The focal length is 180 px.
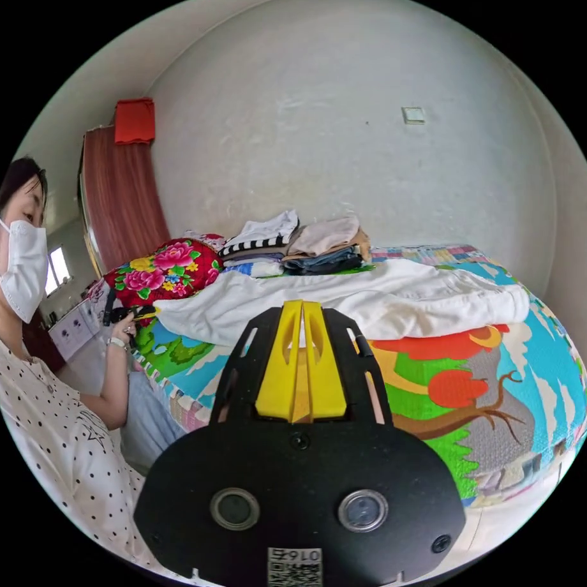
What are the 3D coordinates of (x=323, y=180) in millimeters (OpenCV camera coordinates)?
(184, -719, 1013)

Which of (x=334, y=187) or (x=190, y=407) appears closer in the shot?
(x=190, y=407)

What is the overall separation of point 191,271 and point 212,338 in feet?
2.409

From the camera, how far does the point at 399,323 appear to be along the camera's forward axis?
1.206 ft

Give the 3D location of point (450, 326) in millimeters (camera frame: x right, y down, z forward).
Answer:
(354, 71, 310)

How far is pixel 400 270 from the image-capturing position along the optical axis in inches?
21.00

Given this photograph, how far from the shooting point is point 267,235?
3.142 ft

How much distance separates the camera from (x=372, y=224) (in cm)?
104.2

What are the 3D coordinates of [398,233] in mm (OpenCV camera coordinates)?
(668, -391, 1009)

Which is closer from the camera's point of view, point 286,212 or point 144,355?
point 144,355

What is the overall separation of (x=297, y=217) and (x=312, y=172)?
31.8 centimetres

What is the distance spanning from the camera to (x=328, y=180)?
1005mm

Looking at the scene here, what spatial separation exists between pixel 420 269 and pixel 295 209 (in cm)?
91.2

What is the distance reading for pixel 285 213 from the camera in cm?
114.3

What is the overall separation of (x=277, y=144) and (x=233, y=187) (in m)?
0.465

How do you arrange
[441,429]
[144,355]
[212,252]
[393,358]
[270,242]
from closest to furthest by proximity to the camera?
[441,429], [393,358], [144,355], [270,242], [212,252]

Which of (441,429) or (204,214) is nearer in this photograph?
(441,429)

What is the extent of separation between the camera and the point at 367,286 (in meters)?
0.544

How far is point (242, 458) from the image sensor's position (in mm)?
38

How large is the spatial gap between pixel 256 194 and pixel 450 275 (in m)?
1.263

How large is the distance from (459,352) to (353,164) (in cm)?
110.6

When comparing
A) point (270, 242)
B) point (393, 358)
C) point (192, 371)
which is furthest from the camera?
point (270, 242)

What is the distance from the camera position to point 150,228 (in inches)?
54.47
